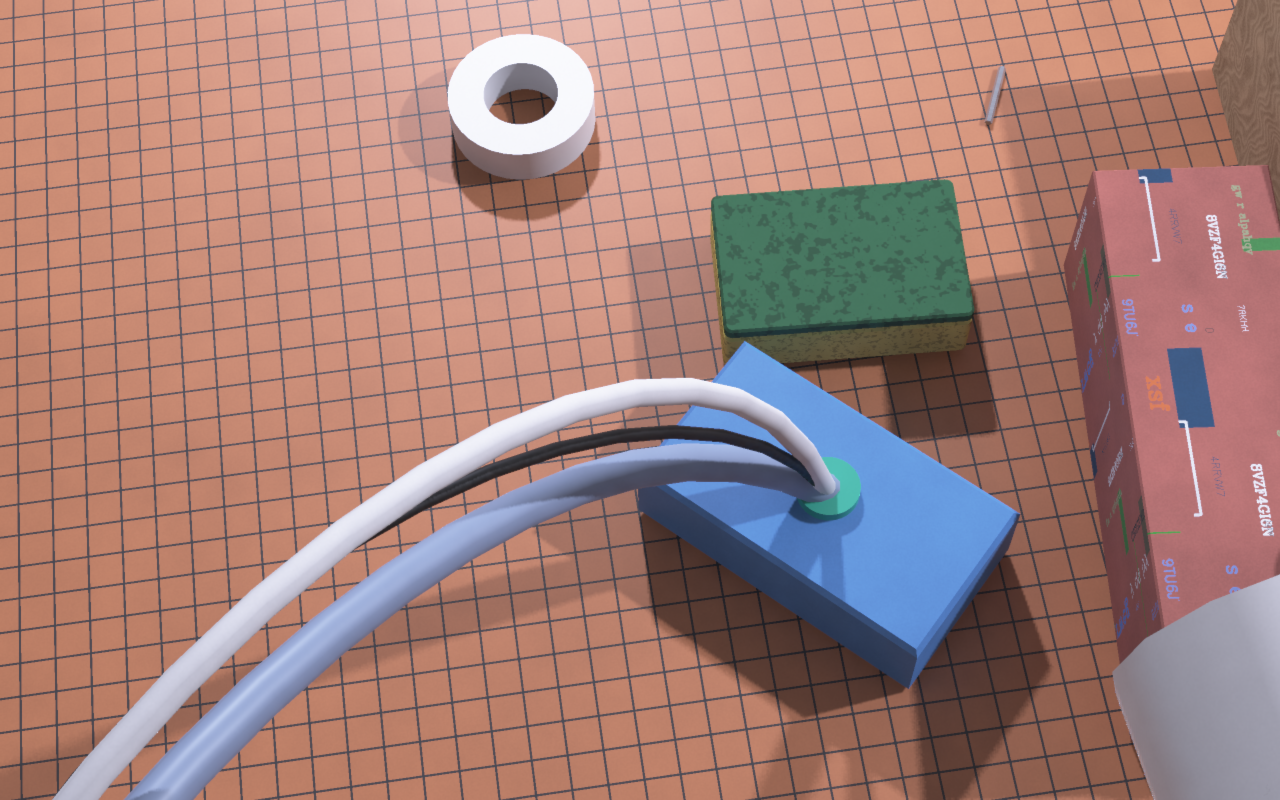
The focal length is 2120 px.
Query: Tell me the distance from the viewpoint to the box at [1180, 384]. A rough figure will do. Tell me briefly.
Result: Roughly 77 centimeters from the viewpoint.
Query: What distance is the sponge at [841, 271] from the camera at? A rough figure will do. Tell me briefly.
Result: 85 centimeters, roughly.
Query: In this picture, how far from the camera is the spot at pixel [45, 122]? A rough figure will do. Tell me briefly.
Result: 92 centimeters or so.
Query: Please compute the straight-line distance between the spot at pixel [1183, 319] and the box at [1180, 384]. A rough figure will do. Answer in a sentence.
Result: I'd say 3 centimeters.
